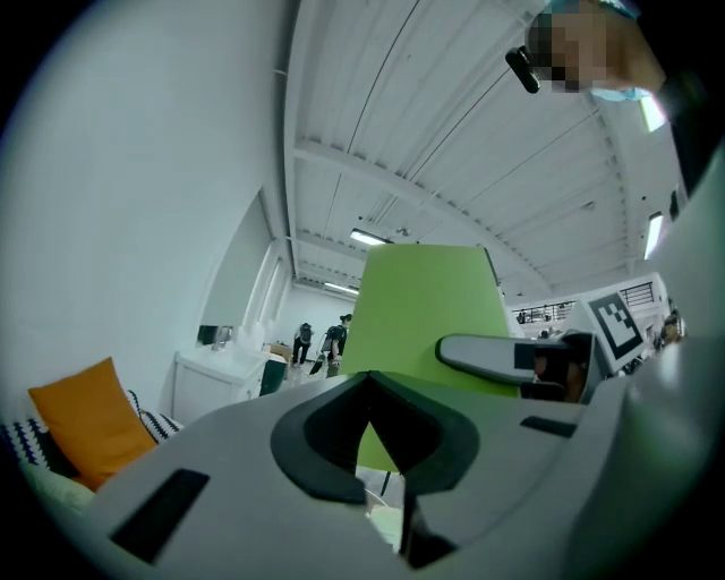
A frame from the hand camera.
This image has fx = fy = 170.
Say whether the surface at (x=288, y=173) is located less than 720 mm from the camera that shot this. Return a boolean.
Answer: false
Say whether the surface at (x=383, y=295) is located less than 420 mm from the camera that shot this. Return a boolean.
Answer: true
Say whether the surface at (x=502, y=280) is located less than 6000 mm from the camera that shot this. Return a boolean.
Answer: true
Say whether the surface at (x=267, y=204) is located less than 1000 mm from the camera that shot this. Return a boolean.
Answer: false
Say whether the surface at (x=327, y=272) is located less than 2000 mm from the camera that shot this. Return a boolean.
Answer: false
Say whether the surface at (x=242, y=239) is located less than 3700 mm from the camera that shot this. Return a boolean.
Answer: true
